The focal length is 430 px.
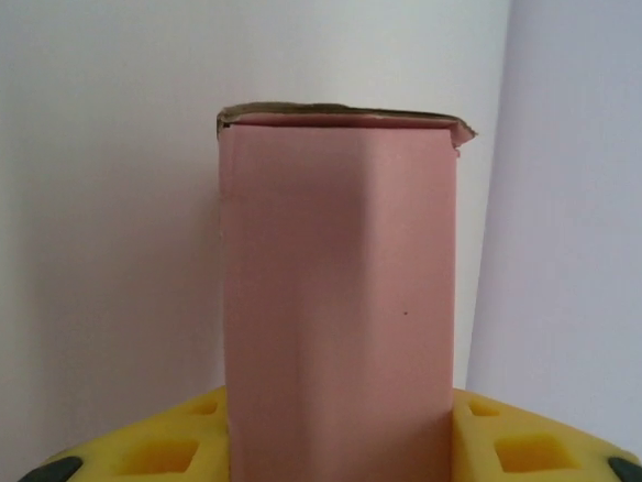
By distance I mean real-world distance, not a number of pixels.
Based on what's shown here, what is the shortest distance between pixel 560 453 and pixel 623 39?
44.8cm

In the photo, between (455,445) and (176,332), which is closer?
(455,445)

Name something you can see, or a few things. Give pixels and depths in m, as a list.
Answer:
- pink paper box (342, 311): 0.068 m

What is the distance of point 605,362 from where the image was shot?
435 millimetres

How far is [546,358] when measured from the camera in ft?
1.550

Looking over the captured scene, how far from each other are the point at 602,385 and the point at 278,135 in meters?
0.512

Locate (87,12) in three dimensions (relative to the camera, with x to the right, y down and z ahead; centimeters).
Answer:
(-5.9, -5.8, 11.0)

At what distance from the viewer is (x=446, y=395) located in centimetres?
7.5

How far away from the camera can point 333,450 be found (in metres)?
0.070

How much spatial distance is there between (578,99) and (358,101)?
1.011ft

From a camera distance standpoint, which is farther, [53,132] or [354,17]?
[354,17]

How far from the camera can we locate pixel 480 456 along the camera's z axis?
64 millimetres

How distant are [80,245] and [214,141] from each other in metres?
0.055

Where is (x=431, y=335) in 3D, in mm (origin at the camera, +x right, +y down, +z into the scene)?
(19, 16, 73)

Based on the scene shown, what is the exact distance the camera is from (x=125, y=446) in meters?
0.067

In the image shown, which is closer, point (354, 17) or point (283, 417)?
point (283, 417)

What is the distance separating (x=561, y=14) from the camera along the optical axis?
0.403 m

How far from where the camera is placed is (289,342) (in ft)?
0.223
